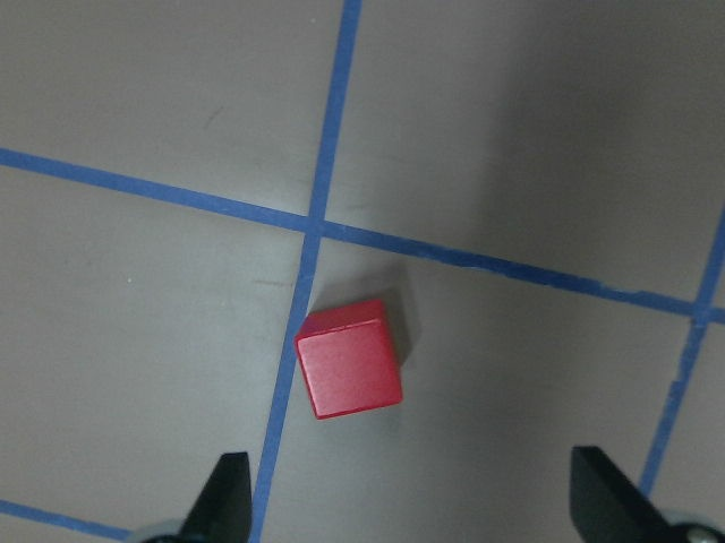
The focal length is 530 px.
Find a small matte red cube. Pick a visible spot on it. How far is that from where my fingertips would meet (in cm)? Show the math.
Where the fingertips would meet: at (406, 461), depth ≈ 16.0 cm
Small matte red cube: at (343, 344), depth ≈ 27.8 cm
Forward = object depth - fingertip depth = 27.8 - 16.0 = 11.8 cm
Right of the fingertips ≈ -2.4 cm
Down from the fingertips ≈ -2.0 cm
Straight-line distance = sqrt(forward^2 + right^2 + down^2) = sqrt(11.8^2 + (-2.4)^2 + (-2.0)^2) = 12.2 cm
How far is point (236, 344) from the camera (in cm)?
33.0
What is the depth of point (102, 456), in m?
0.346
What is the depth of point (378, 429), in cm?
33.7
